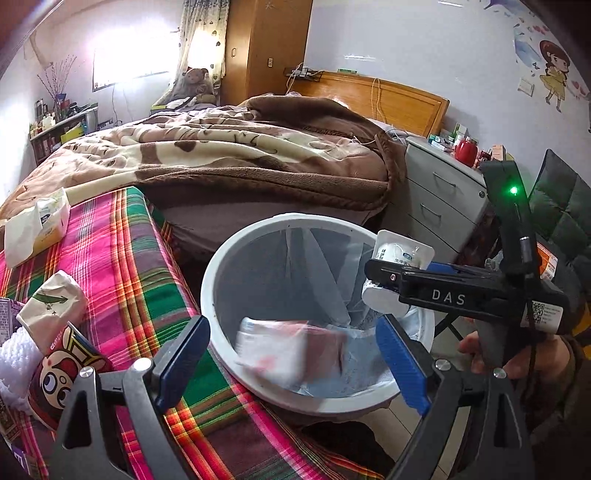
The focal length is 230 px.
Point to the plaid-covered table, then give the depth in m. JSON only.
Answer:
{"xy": [122, 259], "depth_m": 0.211}

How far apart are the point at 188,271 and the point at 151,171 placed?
27.0 centimetres

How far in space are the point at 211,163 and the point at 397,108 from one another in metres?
1.099

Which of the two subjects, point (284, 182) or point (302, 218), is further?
point (284, 182)

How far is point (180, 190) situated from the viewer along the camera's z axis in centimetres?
41.6

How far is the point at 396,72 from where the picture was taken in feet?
3.186

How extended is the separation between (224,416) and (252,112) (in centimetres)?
125.4

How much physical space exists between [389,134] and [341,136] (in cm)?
23.4

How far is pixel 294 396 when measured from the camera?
0.452 feet

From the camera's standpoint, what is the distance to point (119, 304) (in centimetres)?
17.0

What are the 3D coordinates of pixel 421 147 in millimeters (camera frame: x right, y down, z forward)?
(482, -401, 681)

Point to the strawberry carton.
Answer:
(292, 353)

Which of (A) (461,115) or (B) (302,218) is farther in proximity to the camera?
(A) (461,115)

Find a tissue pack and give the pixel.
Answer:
(37, 225)

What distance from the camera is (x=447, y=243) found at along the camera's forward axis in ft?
2.424

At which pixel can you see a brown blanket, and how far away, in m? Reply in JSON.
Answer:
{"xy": [229, 155], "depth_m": 0.579}

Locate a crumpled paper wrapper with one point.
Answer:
[54,307]

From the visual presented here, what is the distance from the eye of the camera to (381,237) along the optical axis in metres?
0.212

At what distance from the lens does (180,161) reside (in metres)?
0.564

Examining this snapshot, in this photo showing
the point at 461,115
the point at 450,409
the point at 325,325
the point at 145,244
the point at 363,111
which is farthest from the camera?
the point at 363,111

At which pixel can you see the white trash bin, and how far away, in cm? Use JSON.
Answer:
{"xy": [222, 266], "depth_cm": 22.4}

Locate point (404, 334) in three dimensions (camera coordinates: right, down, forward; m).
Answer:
(0.051, 0.036, 0.089)

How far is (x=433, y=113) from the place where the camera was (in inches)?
33.09
